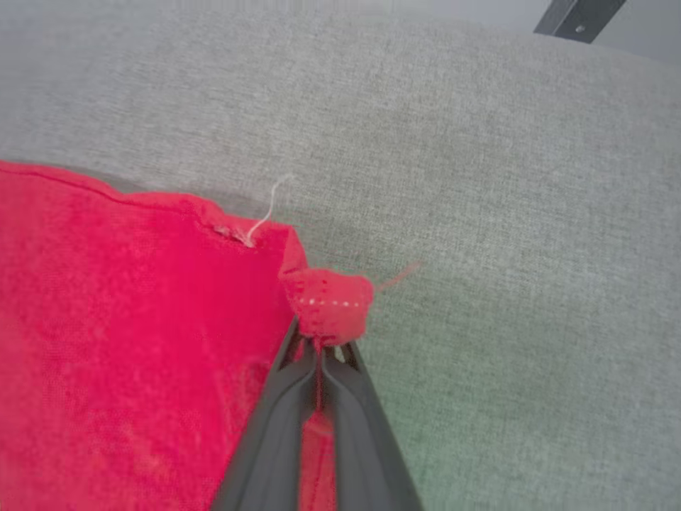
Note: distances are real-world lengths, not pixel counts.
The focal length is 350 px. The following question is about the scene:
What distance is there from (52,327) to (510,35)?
10.70 inches

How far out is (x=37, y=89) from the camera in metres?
0.186

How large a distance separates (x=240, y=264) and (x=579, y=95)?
0.190 m

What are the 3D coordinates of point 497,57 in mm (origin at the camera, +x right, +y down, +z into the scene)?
(83, -105, 197)

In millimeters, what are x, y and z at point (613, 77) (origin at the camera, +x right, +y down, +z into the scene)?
(142, -93, 195)

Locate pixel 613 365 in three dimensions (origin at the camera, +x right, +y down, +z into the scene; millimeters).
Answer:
(111, 45, 145)

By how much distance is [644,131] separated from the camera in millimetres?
183

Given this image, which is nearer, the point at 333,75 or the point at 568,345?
the point at 568,345

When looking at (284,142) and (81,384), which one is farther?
(284,142)

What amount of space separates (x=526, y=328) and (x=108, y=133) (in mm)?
218

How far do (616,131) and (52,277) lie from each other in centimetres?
27.6

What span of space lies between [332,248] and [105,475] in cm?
13.1

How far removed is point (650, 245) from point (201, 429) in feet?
0.681

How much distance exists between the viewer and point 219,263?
148 millimetres

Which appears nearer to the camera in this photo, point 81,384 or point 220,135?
point 81,384

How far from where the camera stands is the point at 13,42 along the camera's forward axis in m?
0.201

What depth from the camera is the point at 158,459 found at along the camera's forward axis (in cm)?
12.5

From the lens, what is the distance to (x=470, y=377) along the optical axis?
141mm

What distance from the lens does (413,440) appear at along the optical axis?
134 mm

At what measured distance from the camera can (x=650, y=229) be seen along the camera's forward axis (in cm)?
16.4

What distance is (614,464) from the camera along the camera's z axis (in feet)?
0.440
